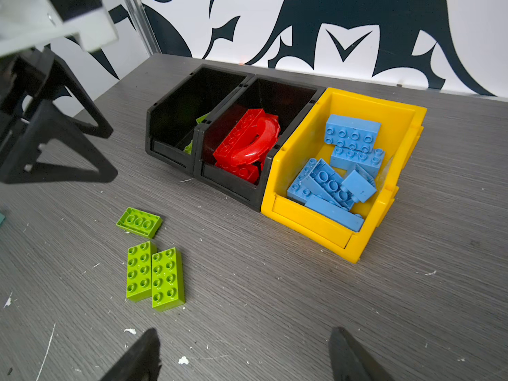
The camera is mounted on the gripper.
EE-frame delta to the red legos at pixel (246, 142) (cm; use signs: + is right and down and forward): [0.4, -1.4, 28.3]
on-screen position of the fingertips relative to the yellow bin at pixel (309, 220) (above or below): below
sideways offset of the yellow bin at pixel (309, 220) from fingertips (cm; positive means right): 7.2
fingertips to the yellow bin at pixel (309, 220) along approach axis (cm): 16.1
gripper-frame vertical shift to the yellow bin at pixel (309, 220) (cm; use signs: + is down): 4.1
